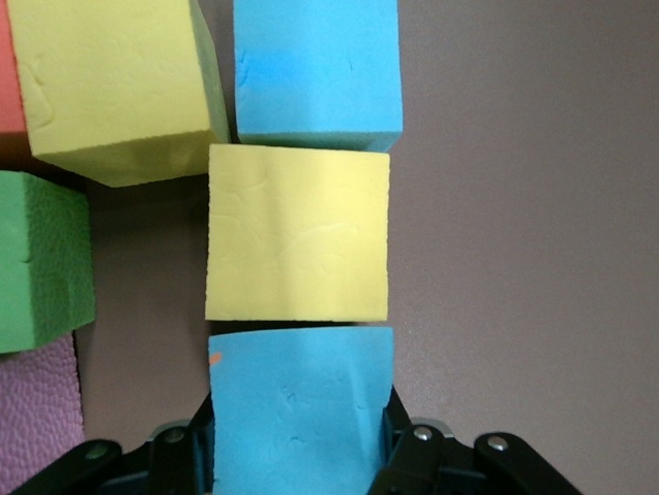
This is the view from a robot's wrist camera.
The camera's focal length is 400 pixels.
camera depth of the point at (x=70, y=364) ... 176mm
the point at (x=534, y=22) distance from lens ... 214mm
depth reading for the point at (x=53, y=116) ... 129mm
distance camera to the point at (x=532, y=44) ... 214mm
